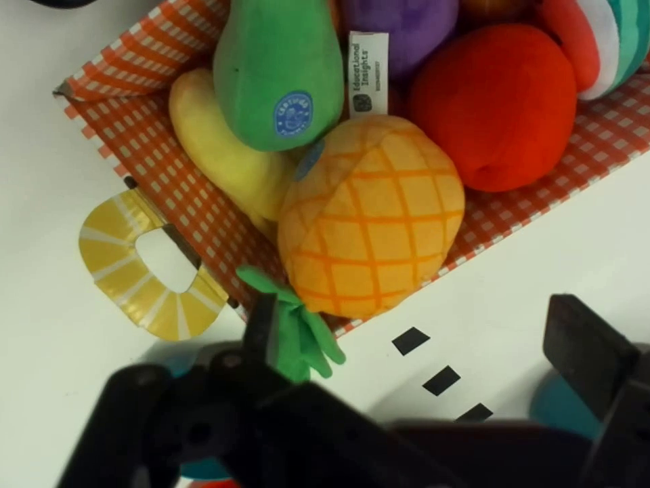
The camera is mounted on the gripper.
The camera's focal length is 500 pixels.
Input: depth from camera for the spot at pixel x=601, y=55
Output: 226 millimetres
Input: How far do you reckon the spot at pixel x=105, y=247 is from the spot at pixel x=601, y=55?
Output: 238 millimetres
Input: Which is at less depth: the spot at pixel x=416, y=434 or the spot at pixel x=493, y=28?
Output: the spot at pixel x=416, y=434
